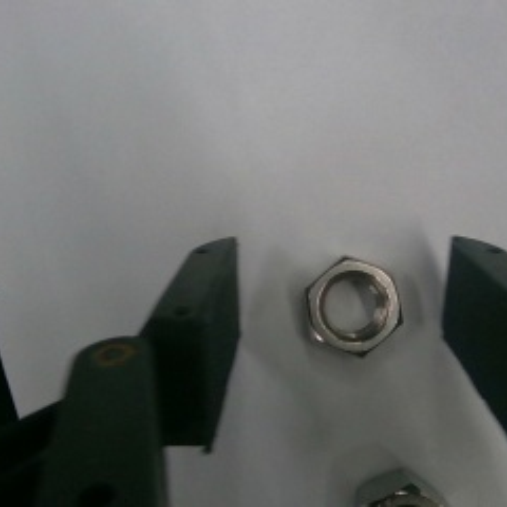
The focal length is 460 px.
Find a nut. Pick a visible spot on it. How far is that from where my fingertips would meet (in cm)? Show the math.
Where the fingertips would meet: at (337, 279), depth ≈ 11.2 cm
Nut: at (355, 343), depth ≈ 10.1 cm
Ahead = object depth − fingertip depth = 10.1 − 11.2 = -1.1 cm
Right of the fingertips ≈ 0.3 cm
Down from the fingertips ≈ 1.3 cm
Distance = √(ahead² + right² + down²) = √((-1.1)² + 0.3² + 1.3²) = 1.7 cm
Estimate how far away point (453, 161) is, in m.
0.116
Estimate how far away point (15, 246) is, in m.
0.116
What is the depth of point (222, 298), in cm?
8.1
